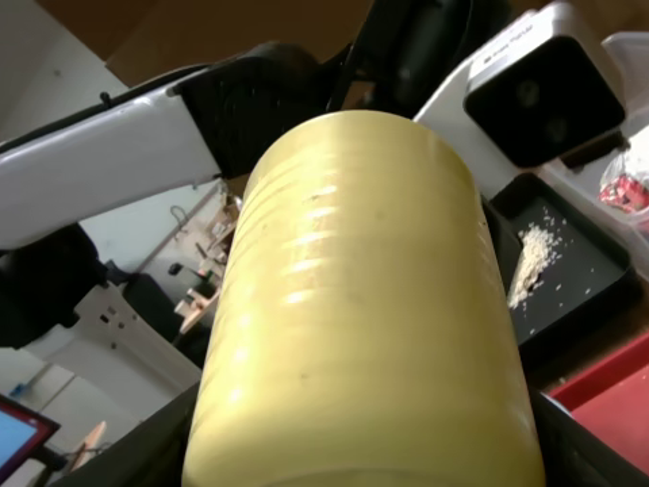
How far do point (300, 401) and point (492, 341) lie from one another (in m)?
0.04

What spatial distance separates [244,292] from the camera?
0.08m

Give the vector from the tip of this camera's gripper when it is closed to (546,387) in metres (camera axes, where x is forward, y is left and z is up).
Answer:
(0.293, -0.197, -0.098)

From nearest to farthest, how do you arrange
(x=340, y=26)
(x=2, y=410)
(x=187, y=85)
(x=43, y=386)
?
(x=187, y=85), (x=340, y=26), (x=2, y=410), (x=43, y=386)

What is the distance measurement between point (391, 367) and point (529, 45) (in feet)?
0.39

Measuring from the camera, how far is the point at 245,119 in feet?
0.77

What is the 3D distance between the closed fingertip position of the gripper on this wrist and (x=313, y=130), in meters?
0.06

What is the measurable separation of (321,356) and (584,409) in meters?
0.38

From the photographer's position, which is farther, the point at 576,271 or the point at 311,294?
the point at 576,271

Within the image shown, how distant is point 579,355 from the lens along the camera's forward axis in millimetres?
381

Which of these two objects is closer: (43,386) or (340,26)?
(340,26)

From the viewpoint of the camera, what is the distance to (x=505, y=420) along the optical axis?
0.216ft

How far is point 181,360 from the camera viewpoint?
40.4 centimetres

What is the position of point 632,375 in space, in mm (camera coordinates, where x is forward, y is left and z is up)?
(334, -250, -107)

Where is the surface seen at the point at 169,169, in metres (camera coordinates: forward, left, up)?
(0.257, 0.087, 0.042)

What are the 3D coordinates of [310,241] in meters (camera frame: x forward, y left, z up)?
(0.083, 0.002, 0.000)

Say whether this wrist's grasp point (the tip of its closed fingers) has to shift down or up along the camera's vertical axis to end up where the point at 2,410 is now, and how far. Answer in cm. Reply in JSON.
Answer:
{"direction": "down", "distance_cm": 39.3}

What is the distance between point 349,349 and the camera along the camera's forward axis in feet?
0.22

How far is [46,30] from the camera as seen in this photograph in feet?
8.07

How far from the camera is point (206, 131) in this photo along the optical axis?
0.24 m

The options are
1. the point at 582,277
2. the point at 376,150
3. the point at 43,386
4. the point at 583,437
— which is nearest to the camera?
the point at 583,437

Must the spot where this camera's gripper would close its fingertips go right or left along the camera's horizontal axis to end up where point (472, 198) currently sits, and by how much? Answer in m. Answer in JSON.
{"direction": "right", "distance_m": 0.028}

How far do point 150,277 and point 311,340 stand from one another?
269.6cm

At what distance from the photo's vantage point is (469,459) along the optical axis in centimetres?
6.0

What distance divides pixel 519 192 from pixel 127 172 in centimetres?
52.6

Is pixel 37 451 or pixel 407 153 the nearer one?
pixel 407 153

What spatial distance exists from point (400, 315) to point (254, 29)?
2.118 feet
